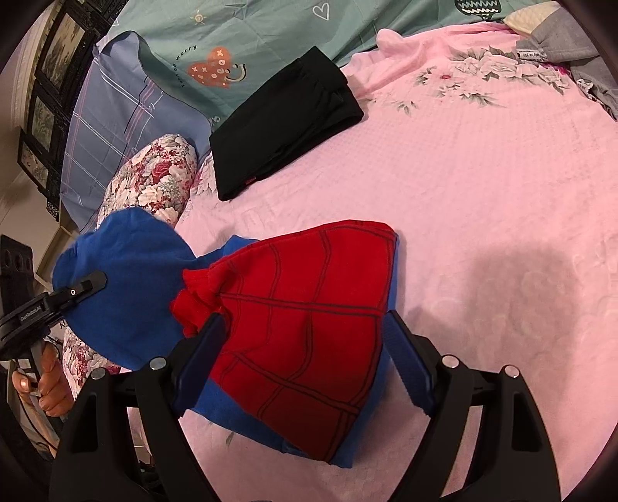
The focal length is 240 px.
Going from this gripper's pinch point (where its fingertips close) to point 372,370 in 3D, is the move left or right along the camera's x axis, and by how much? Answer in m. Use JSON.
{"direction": "right", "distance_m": 0.034}

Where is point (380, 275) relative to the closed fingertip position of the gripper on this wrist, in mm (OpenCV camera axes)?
(46, -22, 17)

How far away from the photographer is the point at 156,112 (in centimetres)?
56.3

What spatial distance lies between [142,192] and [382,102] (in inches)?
24.19

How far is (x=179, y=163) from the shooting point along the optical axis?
1.902 feet

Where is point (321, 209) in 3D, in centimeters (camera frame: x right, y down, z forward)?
(1.6, -4.6, 25.5)

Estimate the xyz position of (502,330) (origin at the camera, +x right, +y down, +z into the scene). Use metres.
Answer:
(0.112, 0.045, 0.095)

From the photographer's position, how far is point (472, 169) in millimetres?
164

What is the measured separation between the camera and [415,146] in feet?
0.72

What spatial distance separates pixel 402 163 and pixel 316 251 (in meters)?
0.14

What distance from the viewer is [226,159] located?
0.38 m

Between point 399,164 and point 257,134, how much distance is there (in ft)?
0.76

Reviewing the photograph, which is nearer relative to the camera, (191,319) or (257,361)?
(257,361)

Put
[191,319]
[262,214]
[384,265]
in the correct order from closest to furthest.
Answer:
[384,265] < [191,319] < [262,214]

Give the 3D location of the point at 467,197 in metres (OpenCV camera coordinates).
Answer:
(0.130, -0.043, 0.156)

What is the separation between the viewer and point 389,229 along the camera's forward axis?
0.16 metres

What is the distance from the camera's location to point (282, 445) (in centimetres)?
10.5

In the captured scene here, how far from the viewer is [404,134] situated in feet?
0.78

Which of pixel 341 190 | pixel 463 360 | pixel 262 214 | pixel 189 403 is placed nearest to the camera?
pixel 189 403

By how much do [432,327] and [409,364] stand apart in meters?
0.06

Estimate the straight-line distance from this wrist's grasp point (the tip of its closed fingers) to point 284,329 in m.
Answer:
0.04

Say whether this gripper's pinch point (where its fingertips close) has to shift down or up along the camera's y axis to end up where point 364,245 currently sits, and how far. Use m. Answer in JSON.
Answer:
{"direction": "up", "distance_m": 0.041}

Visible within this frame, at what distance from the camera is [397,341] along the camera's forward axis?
3.62 inches

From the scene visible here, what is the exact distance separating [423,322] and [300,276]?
95 millimetres

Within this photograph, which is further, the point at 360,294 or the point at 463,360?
the point at 360,294

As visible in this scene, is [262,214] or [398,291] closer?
[398,291]

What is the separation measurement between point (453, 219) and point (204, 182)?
1.845ft
